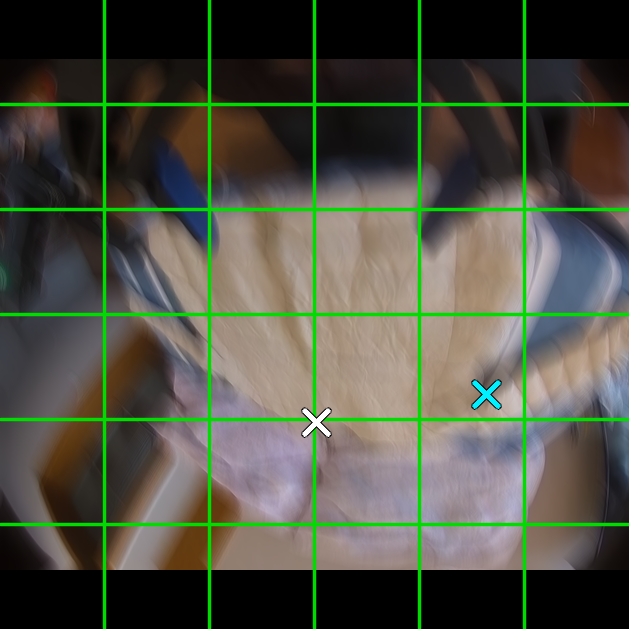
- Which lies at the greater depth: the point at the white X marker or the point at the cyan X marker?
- The point at the white X marker.
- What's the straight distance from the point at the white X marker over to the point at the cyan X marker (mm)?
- About 390 mm.
